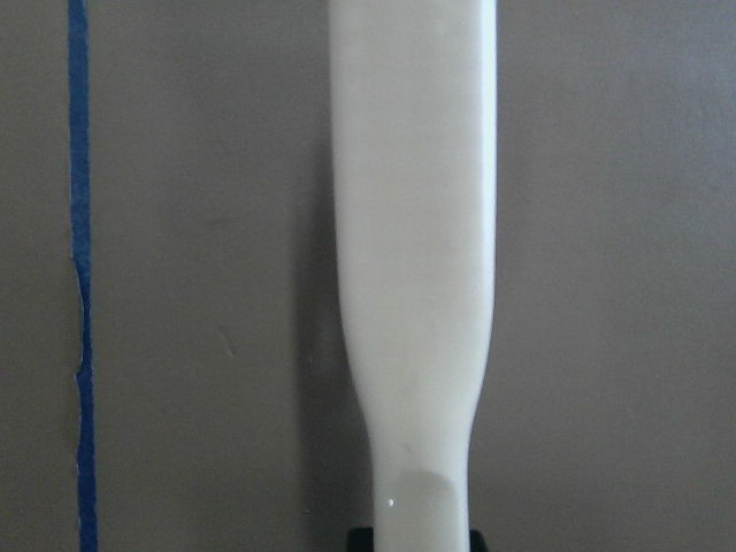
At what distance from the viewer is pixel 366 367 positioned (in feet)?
0.472

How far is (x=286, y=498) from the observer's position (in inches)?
12.13

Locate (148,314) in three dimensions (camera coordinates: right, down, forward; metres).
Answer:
(-0.120, 0.022, 0.288)

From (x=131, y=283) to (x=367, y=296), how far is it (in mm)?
193

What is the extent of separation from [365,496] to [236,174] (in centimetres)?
19.7

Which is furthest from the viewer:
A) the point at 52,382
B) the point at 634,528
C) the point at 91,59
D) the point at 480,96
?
the point at 634,528

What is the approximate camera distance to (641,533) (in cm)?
32.6

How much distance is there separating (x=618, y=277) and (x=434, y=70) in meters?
0.219

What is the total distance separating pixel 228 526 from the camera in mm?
308

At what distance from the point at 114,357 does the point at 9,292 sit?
63 mm

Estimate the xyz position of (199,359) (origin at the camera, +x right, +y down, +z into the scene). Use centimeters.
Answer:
(-9.4, 4.7, 29.4)

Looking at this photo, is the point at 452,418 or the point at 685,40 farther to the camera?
the point at 685,40

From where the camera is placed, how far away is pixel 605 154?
0.291m

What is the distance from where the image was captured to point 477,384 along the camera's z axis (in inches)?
5.71

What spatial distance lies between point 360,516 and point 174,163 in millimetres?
225

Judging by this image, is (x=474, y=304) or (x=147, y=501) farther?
(x=147, y=501)

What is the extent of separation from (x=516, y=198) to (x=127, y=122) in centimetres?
20.9

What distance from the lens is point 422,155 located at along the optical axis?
132 mm

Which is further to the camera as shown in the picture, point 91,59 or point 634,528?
point 634,528

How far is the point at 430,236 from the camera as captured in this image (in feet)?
0.439

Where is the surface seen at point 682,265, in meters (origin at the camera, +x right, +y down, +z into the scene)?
(0.179, -0.005, 0.304)

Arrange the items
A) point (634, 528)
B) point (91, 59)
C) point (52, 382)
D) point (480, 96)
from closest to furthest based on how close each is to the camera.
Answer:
point (480, 96), point (91, 59), point (52, 382), point (634, 528)

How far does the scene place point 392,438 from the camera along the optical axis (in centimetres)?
14.3
